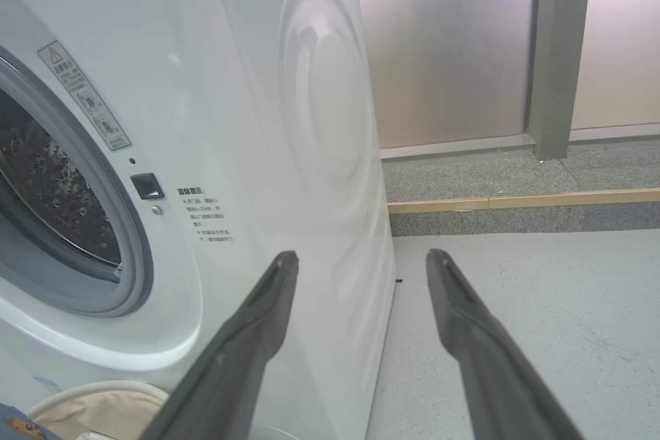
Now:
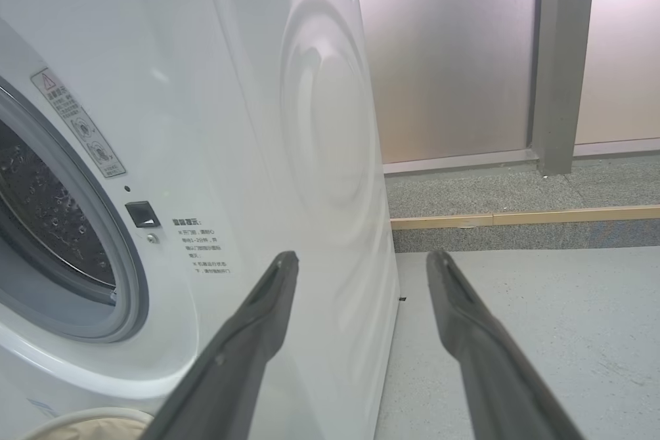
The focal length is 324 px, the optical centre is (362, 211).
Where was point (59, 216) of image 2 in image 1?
[60, 198]
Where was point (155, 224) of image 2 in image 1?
[160, 196]
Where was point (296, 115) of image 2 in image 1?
[295, 91]
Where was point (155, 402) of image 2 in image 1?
[160, 374]
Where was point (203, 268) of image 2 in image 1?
[206, 236]
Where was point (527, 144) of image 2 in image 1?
[524, 129]
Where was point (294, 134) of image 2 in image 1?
[293, 111]
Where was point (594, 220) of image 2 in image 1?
[588, 204]
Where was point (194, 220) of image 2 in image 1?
[198, 190]
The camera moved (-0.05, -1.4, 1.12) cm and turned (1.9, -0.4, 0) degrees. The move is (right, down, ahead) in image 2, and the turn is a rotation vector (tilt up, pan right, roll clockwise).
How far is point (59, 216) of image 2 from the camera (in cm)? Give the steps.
In image 1: (60, 198)
Lens distortion: too large to triangulate
Estimated depth ~ 45.0 cm
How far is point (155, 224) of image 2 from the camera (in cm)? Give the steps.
In image 1: (160, 196)
Lens distortion: small
Corrected for the turn = (160, 196) rotated by (-1.9, 0.4, 0) degrees = (163, 207)
Parallax in y = 207 - 224 = -17 px
Pixels from centre = 207 - 211 = -4 px
Depth = (focal length * move down - pixels from centre * move ahead) / parallax = (324 * (-1.4) - (-4) * 1.12) / (-17) = (-453.6 - (-4.48)) / (-17) = -449.12 / (-17) = 26.4 cm
